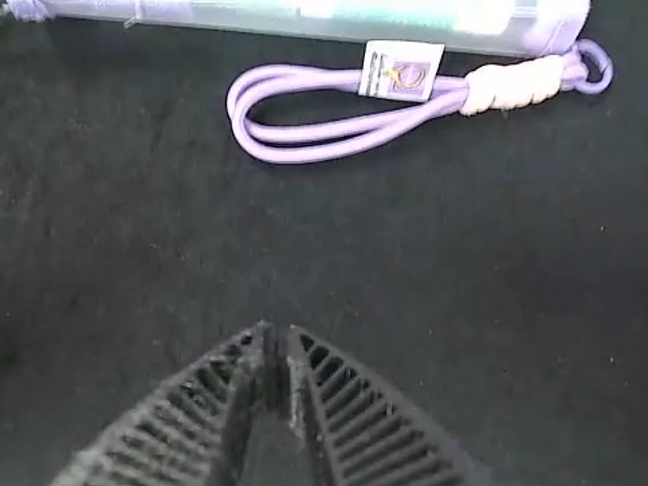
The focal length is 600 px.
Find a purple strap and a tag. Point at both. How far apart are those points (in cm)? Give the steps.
Purple strap: pixel (365, 132), depth ≈ 24.9 cm
Tag: pixel (400, 69), depth ≈ 23.6 cm
Difference in the image plane ≈ 2.5 cm
Depth difference = 24.9 − 23.6 = 1.3 cm
Total distance = √(difference in the image plane² + depth difference²) = √(2.5² + 1.3²) = 2.8 cm
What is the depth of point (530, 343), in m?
0.255
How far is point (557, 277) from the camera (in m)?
0.256
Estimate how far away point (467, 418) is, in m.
0.253
